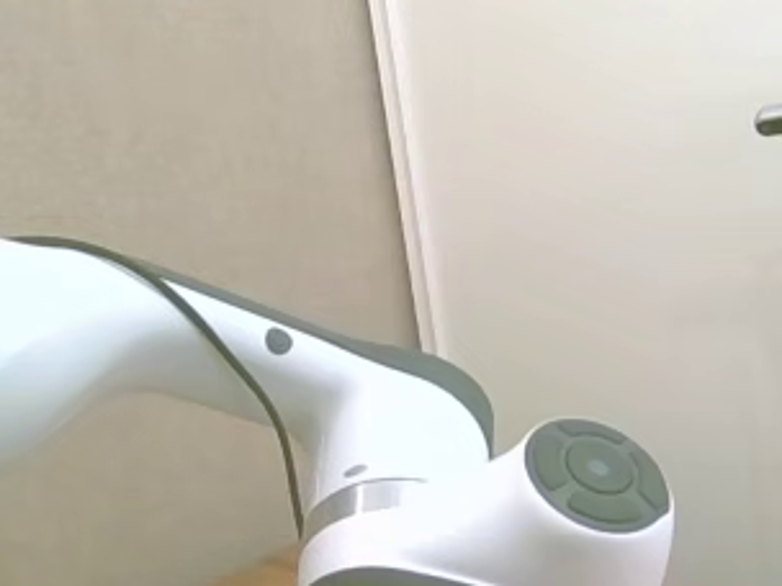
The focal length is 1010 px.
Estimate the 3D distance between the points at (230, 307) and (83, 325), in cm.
9.4
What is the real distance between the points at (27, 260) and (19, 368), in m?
0.055
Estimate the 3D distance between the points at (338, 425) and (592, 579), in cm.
15.8
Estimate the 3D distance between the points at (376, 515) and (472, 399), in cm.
10.6
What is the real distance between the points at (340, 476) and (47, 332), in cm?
15.4
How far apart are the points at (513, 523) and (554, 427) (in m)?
0.052
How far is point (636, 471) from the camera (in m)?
0.457
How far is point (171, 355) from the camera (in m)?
0.475
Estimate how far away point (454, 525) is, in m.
0.449
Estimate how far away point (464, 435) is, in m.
0.517
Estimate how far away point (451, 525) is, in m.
0.449
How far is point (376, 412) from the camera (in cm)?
51.1
